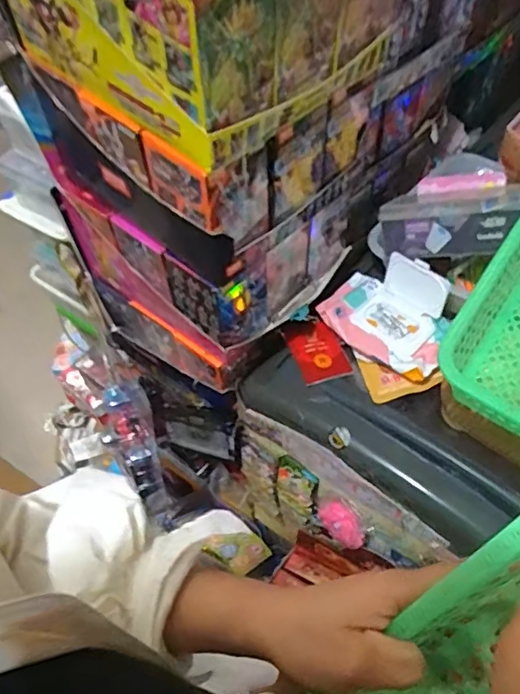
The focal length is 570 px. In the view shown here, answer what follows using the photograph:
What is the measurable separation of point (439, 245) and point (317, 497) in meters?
0.343

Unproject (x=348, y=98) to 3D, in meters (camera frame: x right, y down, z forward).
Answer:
(0.085, -0.215, 0.564)

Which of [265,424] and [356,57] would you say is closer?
[356,57]

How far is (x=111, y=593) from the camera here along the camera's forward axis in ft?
1.008

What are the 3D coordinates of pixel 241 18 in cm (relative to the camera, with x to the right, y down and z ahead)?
(-0.8, -20.3, 42.0)

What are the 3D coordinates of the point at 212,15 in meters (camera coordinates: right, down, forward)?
(-0.025, -0.194, 0.402)

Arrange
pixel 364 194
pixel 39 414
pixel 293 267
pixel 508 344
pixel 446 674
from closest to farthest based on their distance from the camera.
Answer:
pixel 446 674
pixel 508 344
pixel 293 267
pixel 364 194
pixel 39 414

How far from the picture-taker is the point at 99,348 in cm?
101.0

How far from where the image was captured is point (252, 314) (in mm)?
643

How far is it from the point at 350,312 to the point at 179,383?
0.828ft

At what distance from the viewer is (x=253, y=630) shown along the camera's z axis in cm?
27.8

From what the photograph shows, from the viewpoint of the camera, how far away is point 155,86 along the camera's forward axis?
0.443 m

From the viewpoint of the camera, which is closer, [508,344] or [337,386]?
[508,344]

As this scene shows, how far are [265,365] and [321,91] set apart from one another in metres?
0.306

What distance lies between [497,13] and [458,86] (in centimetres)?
8.9

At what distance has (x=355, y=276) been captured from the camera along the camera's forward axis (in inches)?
29.61

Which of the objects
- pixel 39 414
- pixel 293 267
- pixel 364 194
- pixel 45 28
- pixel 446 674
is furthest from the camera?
pixel 39 414

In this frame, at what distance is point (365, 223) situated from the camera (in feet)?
2.580

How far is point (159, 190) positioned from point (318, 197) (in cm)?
16.8

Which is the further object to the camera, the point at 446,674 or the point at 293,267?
the point at 293,267

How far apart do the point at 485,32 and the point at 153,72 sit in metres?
0.577

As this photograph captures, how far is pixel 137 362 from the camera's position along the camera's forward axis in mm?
771

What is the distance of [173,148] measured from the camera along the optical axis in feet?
1.596
